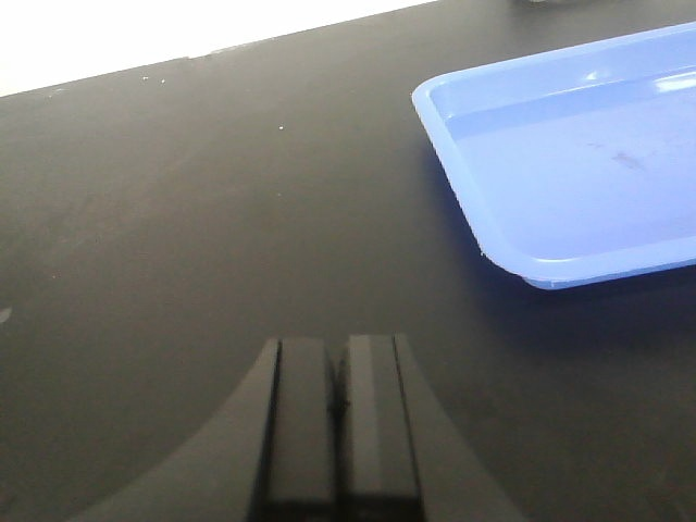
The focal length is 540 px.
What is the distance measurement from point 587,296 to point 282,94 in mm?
401

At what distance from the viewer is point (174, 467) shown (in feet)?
0.239

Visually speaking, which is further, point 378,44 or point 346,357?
point 378,44

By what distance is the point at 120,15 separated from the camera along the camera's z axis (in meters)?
0.710

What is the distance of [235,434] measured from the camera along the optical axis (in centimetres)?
8.0

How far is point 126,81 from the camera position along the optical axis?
704 millimetres

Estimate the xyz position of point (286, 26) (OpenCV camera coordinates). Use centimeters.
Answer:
(-7.2, -29.1, 73.7)

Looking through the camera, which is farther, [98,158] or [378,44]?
[378,44]

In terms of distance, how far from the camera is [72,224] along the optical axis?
43.6 cm

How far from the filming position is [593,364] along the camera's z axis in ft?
0.798

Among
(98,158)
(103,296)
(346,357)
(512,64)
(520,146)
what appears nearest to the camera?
(346,357)

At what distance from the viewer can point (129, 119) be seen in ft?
1.969

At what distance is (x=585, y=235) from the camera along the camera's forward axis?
0.309 m

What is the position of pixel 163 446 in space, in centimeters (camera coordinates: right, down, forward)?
(-8.2, 9.8, 25.3)

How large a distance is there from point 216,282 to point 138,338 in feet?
0.187

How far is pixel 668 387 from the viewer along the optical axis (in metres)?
0.228

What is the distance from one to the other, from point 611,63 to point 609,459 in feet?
1.118

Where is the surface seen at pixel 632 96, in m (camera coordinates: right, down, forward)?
(0.229, -0.111, 0.420)

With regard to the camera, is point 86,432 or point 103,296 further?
point 103,296

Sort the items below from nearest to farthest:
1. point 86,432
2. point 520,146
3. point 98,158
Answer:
point 86,432, point 520,146, point 98,158

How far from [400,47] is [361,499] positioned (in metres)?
0.610

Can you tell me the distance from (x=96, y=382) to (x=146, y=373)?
0.092 feet

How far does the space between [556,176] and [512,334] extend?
0.141m
